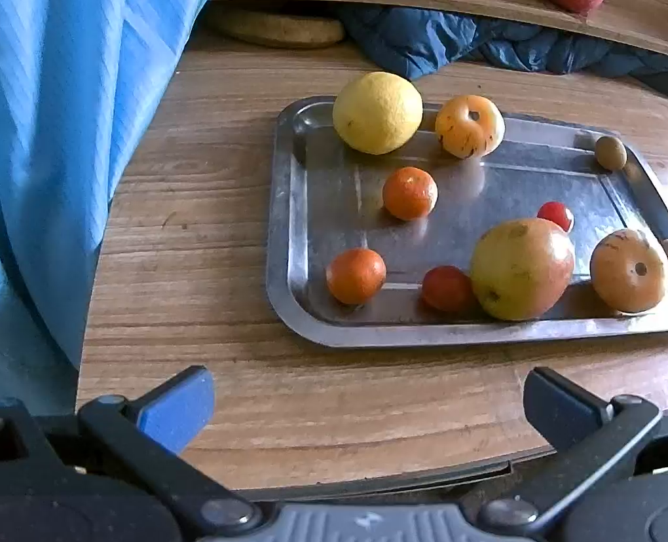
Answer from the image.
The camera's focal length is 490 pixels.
The bench at (x=208, y=205) from the mango at (x=522, y=268), distance, in m? Reply in plain English.
The bench at (x=208, y=205) and the mango at (x=522, y=268) sit about 0.176 meters from each other.
Does the bench at (x=208, y=205) appear deeper in the image than the mango at (x=522, y=268)?
Yes.
camera to pixel (x=131, y=214) distance pls
Answer in m. Reply in plain English.
The scene depth at pixel (x=131, y=214) is 0.265 meters.
Checking: how far is pixel (x=131, y=214) from pixel (x=424, y=343), in m? Reply in plain English.
Pixel (x=424, y=343) lies at a distance from pixel (x=131, y=214) of about 0.178 meters.
Is pixel (x=29, y=379) more remote from the camera than pixel (x=620, y=432)?
Yes.
distance from camera to pixel (x=19, y=212), in m? Reply in plain English.
Pixel (x=19, y=212) sits 0.229 meters from the camera.
Report the depth value at pixel (x=182, y=355). Answer in m. Reply in plain English.
The picture puts pixel (x=182, y=355) at a depth of 0.216 meters.
What depth does the camera see pixel (x=424, y=343) at, in m? Reply in plain English.
Pixel (x=424, y=343) lies at roughly 0.219 meters from the camera.
